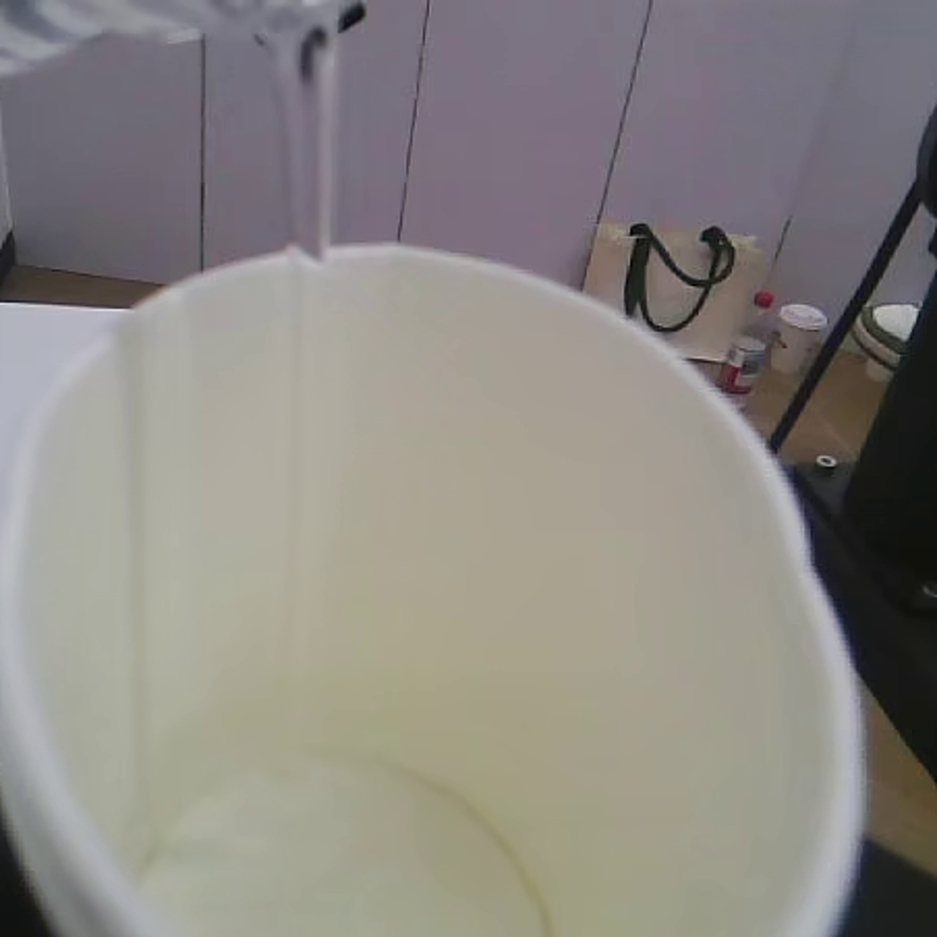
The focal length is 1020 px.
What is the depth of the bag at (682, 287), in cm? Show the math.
Real span: about 37.4 cm
Edge pixels: (588, 265), (751, 304)
Span in pixels = sqrt((751 - 588)^2 + (304 - 265)^2) = 168 px
Depth = focal length * real span / span in pixels = 1020 * 37.4 / 168 = 227.1 cm
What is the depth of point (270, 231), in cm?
205.5
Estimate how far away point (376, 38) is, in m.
1.862
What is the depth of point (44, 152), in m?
1.961
